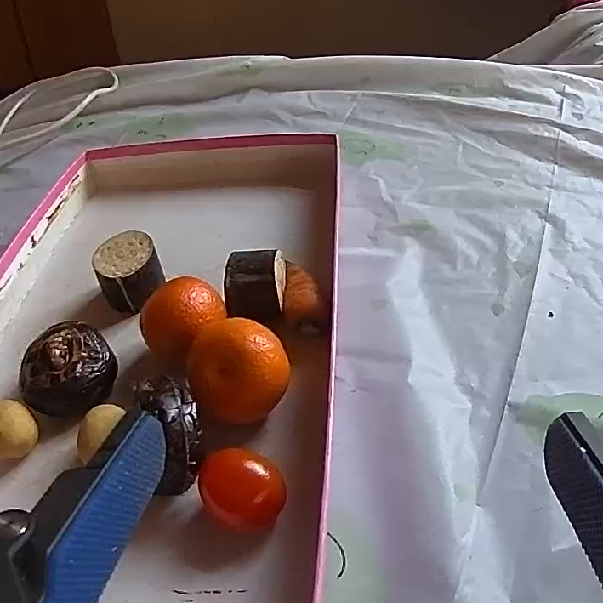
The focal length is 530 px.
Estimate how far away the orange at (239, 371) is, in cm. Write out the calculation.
True size ≈ 3.9 cm
Endpoints: (195, 339), (278, 401)
Size in pixels = √((278 - 195)² + (401 - 339)²) = 104 px
Depth = focal length · true size / size in pixels = 530 · 3.9 / 104 = 19.9 cm
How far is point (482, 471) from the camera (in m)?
0.186
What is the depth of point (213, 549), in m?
0.163
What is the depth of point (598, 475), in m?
0.086
